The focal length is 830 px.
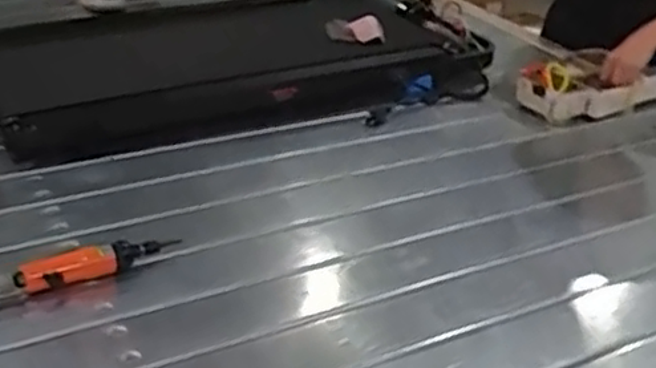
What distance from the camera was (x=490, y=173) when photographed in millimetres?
1494

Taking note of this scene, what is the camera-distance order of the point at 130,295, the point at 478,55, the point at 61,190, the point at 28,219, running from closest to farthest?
the point at 130,295 < the point at 28,219 < the point at 61,190 < the point at 478,55

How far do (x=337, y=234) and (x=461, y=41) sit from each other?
84.0 cm

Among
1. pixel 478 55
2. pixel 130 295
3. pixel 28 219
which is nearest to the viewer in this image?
pixel 130 295

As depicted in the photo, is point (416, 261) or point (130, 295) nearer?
point (130, 295)

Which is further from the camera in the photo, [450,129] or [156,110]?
[450,129]

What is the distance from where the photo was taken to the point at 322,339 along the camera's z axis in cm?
104.2

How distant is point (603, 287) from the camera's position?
121.6 cm

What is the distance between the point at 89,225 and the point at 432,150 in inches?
26.01

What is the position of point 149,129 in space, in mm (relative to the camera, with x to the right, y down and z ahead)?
(-312, -95, 1441)

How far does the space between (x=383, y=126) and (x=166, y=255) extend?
0.610 metres

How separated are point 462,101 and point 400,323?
832mm

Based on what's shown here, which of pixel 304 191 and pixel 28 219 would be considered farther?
pixel 304 191

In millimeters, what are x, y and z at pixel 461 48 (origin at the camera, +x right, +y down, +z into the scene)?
(306, -311, 1916)

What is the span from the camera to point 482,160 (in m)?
1.547

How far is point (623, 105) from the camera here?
71.58 inches

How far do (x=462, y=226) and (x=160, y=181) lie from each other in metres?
0.495

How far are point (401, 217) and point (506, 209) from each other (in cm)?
19.4

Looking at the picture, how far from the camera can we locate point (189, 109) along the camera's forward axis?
1.464 m

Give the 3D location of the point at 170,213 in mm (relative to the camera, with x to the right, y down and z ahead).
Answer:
(-241, 45, 1267)

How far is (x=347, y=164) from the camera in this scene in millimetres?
1463

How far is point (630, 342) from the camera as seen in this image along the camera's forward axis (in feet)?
3.608

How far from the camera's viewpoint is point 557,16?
210.8cm
